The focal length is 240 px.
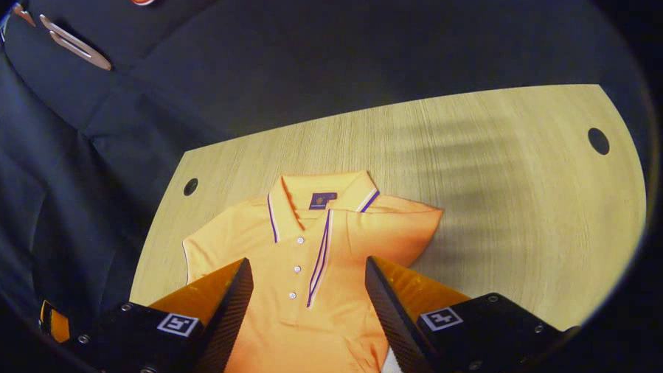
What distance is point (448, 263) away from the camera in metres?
0.215

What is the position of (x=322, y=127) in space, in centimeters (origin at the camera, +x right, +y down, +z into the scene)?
(-1.4, -11.7, 40.6)

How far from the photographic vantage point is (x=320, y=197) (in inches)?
12.83

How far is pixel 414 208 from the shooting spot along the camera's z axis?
0.263 m

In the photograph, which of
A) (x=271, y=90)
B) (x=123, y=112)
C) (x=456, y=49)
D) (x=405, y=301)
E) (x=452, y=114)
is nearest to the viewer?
(x=405, y=301)

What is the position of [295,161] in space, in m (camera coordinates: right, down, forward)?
(-0.060, -0.048, 0.388)

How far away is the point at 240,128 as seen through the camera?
1.530 ft

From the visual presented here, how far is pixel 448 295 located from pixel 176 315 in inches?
4.59

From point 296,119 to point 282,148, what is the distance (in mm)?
71

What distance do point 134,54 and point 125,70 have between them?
7.3 centimetres

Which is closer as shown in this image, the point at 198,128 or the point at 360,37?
the point at 360,37

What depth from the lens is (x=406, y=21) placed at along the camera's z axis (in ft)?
0.682

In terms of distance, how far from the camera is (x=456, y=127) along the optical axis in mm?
296

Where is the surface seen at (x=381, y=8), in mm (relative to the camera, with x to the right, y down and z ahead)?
(68, -227, 195)

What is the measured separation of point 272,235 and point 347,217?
4.41 inches

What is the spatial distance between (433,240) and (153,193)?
2.894 ft

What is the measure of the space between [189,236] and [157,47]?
39.1 centimetres

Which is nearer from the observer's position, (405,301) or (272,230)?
(405,301)

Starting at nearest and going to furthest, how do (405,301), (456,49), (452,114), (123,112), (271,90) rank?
(405,301) → (456,49) → (452,114) → (271,90) → (123,112)

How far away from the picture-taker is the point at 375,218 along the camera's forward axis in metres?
0.268

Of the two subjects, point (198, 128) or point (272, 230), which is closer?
point (272, 230)

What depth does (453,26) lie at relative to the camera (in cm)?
20.0

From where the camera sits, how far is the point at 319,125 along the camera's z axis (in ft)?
1.350
